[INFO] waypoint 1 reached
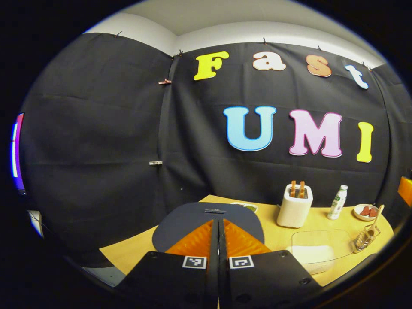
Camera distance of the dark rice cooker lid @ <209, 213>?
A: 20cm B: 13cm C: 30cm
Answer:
C
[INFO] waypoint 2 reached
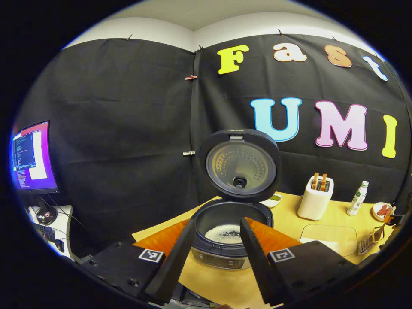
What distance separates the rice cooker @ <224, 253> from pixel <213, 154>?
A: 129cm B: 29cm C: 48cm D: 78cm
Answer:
B
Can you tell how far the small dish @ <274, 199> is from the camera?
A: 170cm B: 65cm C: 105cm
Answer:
B
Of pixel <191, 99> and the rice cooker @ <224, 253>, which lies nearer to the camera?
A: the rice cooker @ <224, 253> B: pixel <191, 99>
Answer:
A
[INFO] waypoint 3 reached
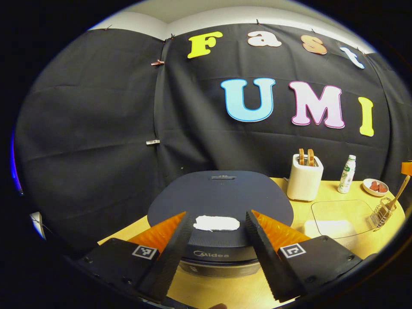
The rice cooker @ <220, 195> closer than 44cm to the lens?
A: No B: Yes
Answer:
B
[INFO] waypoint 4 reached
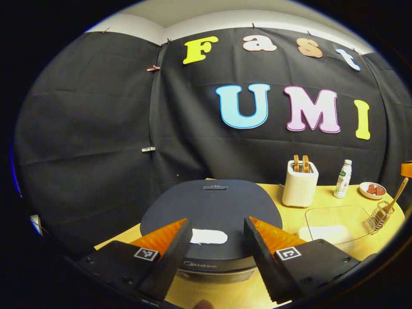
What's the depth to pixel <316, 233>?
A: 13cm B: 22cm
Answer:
B
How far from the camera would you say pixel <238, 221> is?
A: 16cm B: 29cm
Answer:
A
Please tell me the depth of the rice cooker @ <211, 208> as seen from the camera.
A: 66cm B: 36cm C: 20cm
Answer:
C
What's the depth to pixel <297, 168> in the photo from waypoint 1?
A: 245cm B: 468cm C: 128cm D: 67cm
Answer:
D
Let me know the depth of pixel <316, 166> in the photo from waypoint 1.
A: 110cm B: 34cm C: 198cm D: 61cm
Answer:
D
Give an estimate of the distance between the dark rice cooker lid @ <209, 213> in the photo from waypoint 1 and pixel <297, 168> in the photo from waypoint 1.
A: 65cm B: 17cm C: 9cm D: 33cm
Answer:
A
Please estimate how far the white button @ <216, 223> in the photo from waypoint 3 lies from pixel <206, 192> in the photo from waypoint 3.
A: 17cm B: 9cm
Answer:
B
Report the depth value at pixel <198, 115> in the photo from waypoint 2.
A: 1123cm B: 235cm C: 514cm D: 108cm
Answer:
D
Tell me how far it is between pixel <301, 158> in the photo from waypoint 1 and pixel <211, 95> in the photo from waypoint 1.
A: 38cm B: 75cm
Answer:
B
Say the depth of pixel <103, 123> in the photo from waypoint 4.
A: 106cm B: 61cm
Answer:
B
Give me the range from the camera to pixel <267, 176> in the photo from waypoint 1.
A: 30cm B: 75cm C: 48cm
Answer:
B
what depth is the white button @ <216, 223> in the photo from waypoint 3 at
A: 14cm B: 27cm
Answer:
A
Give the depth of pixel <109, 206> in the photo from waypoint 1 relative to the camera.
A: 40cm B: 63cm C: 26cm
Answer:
B
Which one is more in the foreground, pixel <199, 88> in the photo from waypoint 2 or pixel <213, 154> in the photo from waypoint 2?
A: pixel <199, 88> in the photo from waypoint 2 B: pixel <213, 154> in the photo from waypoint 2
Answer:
B
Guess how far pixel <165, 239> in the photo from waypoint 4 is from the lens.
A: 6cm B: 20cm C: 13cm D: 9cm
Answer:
D
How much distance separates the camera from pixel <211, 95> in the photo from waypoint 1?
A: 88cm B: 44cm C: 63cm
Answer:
A
